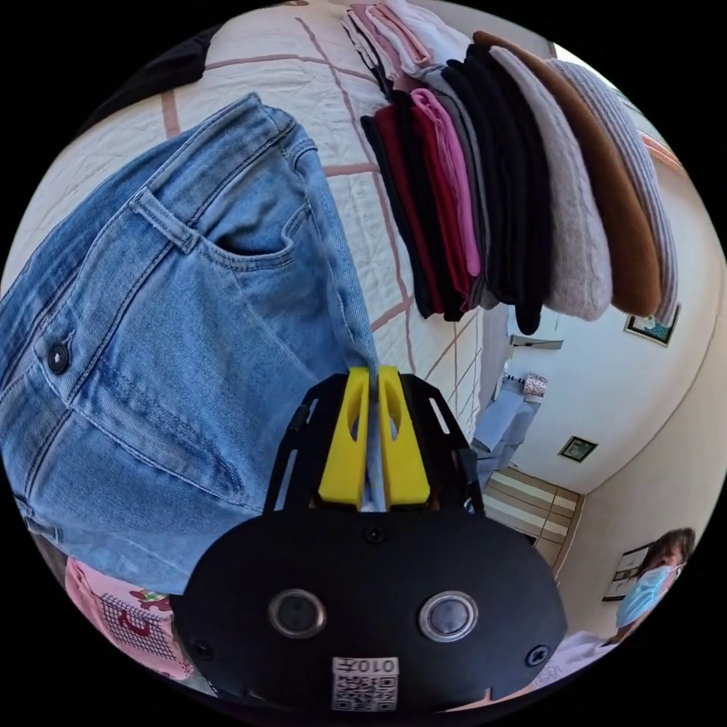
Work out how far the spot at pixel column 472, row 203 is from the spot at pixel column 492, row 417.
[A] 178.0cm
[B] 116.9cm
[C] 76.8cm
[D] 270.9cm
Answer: [D] 270.9cm
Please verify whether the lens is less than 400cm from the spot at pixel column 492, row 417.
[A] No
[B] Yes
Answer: [B] Yes
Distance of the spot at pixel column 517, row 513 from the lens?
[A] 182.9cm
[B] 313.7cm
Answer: [B] 313.7cm
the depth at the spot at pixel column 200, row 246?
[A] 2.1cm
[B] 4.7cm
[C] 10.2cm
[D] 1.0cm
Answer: [C] 10.2cm
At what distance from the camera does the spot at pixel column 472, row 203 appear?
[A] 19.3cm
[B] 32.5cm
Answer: [A] 19.3cm
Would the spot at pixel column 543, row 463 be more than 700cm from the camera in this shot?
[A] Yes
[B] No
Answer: [B] No
